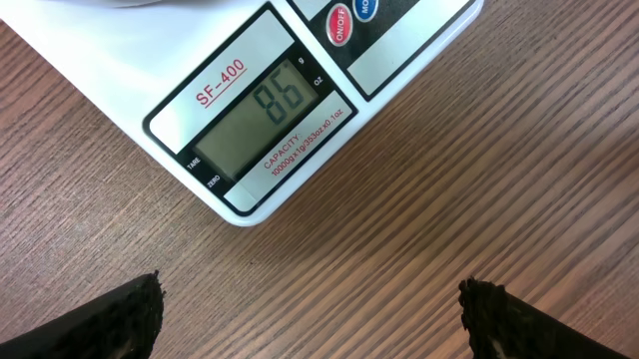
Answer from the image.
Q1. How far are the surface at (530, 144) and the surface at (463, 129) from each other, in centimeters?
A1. Around 4.0 cm, point to point.

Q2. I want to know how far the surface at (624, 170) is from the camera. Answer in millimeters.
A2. Around 182 mm.

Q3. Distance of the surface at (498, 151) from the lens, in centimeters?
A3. Estimated at 16.9 cm.

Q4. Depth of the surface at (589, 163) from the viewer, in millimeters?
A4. About 178 mm.

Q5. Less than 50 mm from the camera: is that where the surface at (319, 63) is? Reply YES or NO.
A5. NO

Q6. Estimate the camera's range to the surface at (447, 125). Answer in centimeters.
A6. 16.3 cm.

